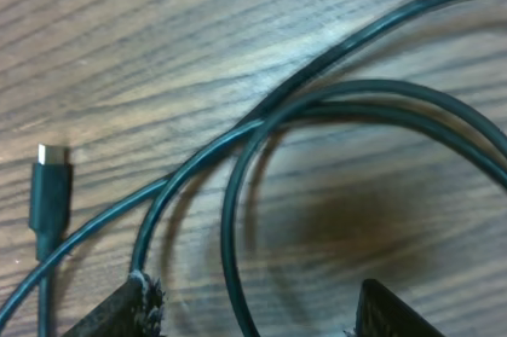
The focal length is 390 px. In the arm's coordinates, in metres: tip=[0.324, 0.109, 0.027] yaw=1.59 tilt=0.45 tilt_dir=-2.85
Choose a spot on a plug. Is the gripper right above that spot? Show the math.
Plug: at (50, 185)
Going straight down, the gripper lands at: (278, 257)
Error right in the picture ≈ -0.082 m
Error up in the picture ≈ 0.024 m
Picture right, in the arm's axes = (cos(yaw), sin(yaw)) = (cos(1.59), sin(1.59)) = (-0.019, 1.000)
Picture up, in the arm's axes = (-sin(yaw), cos(yaw)) = (-1.000, -0.019)
Move = error right × picture right + error up × picture up = -0.082 × (-0.019, 1.000) + 0.024 × (-1.000, -0.019) = (-0.022, -0.082) m
Target = tip + move = (0.324, 0.109) + (-0.022, -0.082) = (0.302, 0.027) m
Distance to move = √((-0.022)² + (-0.082)²) = 0.085 m
Lined up (within 0.02 m)? 0.085 ≥ 0.02, so no
